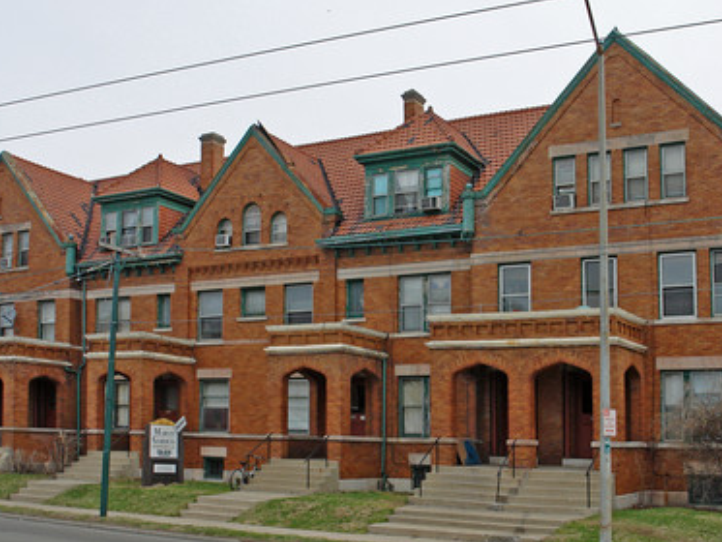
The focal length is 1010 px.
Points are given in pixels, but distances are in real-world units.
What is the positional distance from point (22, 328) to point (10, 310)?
1181 mm

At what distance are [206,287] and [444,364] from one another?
40.1 ft

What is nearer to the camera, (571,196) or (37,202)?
(571,196)

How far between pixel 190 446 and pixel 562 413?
14093 mm

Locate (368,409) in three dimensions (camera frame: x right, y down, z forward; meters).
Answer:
(0.25, 4.36, 31.88)

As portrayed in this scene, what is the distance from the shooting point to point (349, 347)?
98.4 ft

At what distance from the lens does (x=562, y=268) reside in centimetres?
2878

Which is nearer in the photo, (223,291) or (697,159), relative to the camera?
(697,159)

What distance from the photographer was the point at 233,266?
35.9m

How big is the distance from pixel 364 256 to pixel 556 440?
8.76 metres

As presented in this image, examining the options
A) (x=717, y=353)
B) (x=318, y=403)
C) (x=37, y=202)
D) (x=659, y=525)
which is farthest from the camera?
(x=37, y=202)

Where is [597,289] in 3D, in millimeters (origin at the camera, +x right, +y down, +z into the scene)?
(6584, 511, 27926)

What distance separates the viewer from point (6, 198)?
4380 cm

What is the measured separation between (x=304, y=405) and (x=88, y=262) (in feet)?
40.9

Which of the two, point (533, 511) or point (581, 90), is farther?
point (581, 90)

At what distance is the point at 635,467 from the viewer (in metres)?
25.8

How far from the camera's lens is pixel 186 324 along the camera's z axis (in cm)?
3688

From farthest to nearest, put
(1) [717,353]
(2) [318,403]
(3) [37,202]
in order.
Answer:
(3) [37,202] > (2) [318,403] > (1) [717,353]

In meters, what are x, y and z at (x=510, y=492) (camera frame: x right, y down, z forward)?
(3.64, 5.41, 24.46)

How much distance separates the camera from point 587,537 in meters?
20.6

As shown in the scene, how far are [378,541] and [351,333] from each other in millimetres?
9664

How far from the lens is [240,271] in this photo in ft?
117

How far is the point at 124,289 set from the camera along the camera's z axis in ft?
128
